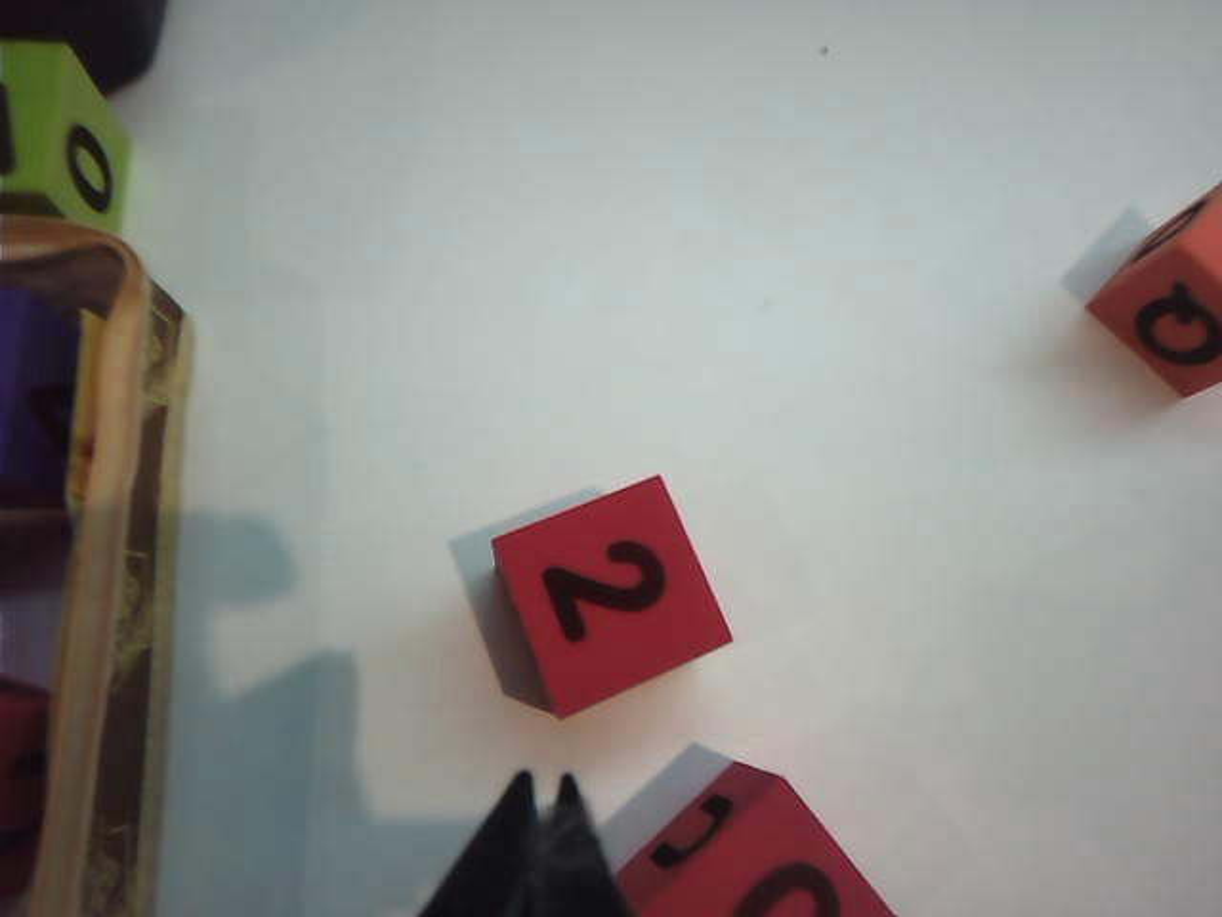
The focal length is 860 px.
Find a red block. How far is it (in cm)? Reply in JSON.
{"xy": [613, 600], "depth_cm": 23.1}
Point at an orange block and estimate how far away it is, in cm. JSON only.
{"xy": [1159, 304], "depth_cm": 31.2}
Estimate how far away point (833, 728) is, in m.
0.28
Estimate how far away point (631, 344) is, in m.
0.31
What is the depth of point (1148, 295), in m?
0.31
